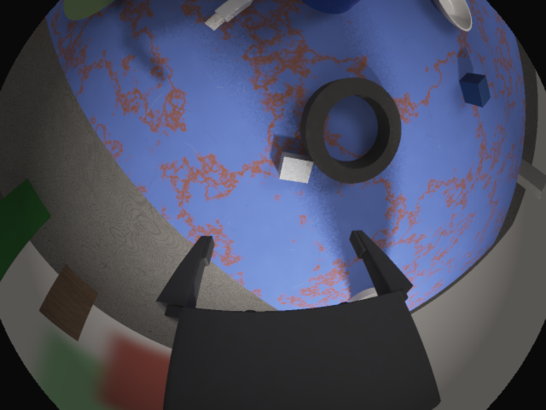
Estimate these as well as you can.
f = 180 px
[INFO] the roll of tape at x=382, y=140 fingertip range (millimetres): 157
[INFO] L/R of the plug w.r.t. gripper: left
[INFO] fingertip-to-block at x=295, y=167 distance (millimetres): 89
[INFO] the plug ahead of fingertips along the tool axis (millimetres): 94
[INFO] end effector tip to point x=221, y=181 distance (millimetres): 121
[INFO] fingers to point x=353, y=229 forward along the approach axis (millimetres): 106
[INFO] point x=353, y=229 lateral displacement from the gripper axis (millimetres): 117 to the right
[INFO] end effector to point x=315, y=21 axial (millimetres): 107
